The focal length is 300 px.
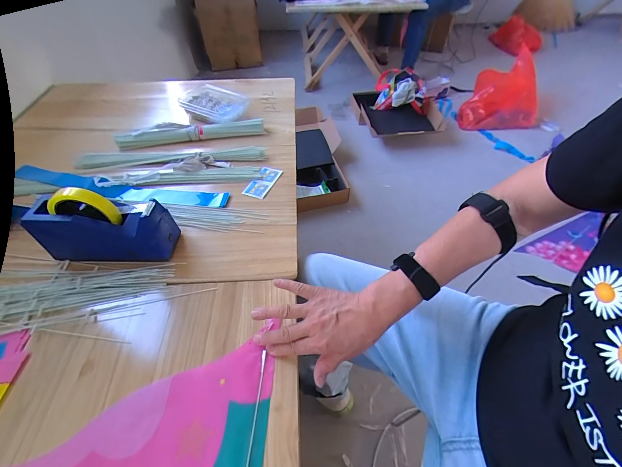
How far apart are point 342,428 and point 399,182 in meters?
1.056

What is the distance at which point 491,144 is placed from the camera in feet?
5.130

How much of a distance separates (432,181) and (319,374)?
4.322 feet

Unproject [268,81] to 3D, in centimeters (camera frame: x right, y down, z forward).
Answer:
(-13.0, -46.4, 91.7)

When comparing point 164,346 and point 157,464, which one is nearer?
point 157,464

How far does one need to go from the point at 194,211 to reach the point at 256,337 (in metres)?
0.297

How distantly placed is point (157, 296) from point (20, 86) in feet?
2.836

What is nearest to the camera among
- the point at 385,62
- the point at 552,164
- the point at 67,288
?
the point at 552,164

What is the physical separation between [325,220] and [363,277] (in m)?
0.757

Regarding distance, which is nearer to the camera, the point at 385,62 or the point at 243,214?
the point at 243,214

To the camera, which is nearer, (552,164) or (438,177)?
(552,164)

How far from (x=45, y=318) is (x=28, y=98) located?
0.795 metres

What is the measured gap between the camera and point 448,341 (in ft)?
1.354

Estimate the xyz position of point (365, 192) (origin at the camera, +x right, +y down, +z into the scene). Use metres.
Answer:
(0.247, -0.187, 1.353)

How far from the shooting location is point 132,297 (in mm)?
473

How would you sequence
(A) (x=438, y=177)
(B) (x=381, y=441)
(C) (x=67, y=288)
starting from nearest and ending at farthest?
(C) (x=67, y=288)
(B) (x=381, y=441)
(A) (x=438, y=177)

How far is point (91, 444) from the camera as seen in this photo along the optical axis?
353 mm

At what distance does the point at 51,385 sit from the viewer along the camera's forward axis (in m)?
0.393

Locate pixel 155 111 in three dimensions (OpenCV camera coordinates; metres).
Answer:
(-0.443, -0.346, 0.854)

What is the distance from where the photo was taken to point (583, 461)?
0.710 ft

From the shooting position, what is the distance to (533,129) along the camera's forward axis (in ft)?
5.216

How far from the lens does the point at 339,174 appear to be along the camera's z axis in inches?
52.21

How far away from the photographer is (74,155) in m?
0.711
